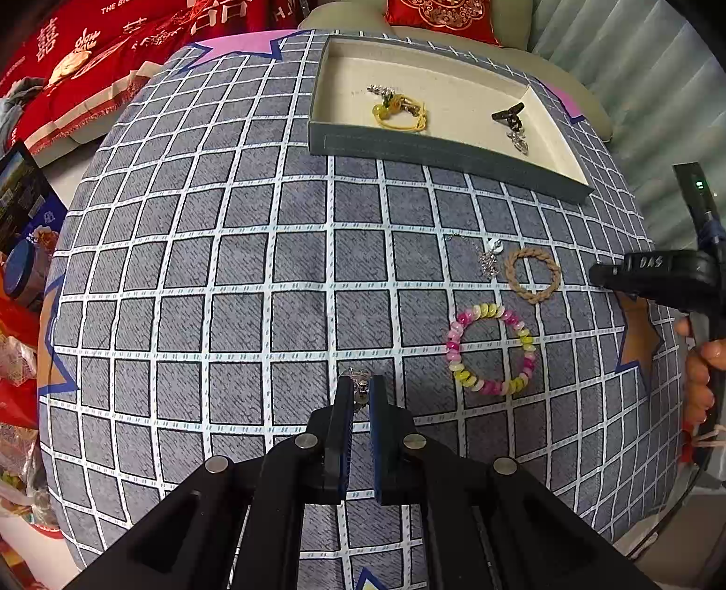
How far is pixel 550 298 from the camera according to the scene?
202mm

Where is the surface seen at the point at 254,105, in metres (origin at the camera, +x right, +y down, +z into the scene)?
(-0.106, -0.189, 0.228)

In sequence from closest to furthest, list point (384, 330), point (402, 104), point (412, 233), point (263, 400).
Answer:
point (263, 400) → point (384, 330) → point (412, 233) → point (402, 104)

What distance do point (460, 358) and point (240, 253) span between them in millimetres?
154

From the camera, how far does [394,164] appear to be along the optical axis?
8.64 inches

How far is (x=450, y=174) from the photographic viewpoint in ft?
0.741

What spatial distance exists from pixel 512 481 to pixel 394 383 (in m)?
0.114

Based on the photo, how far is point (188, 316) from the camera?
0.521 feet

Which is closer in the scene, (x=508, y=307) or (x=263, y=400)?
(x=263, y=400)

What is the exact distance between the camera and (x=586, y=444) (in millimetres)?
165

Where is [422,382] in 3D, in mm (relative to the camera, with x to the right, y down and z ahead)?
(36, 53, 167)

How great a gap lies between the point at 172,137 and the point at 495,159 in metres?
0.296

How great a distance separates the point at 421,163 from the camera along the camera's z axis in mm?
222

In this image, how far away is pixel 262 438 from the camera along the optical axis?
0.143m

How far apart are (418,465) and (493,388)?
0.123 meters

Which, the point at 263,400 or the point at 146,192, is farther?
the point at 146,192

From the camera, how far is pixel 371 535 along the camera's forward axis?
0.429 feet
